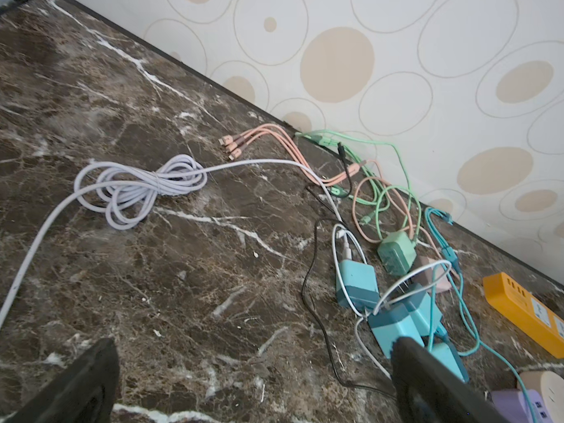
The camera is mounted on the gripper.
Does the green charger plug at (395, 248) lie on the left-hand or right-hand side of the gripper?
Right.
Estimate how far from the lens the green charger plug at (395, 248) is. No need to be exact. Say it as you would aloud.
Three hundred sixty-five millimetres.
